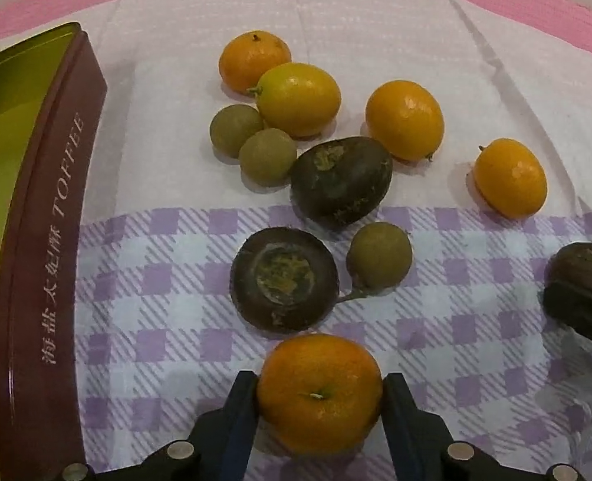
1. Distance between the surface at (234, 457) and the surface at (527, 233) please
6.6 in
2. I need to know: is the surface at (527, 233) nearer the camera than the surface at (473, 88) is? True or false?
true
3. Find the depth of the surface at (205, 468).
2.7 in
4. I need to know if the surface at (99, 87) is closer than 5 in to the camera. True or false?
false
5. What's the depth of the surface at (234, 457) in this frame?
3.1 in
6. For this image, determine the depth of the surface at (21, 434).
3.0 in
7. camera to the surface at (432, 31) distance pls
9.2 in
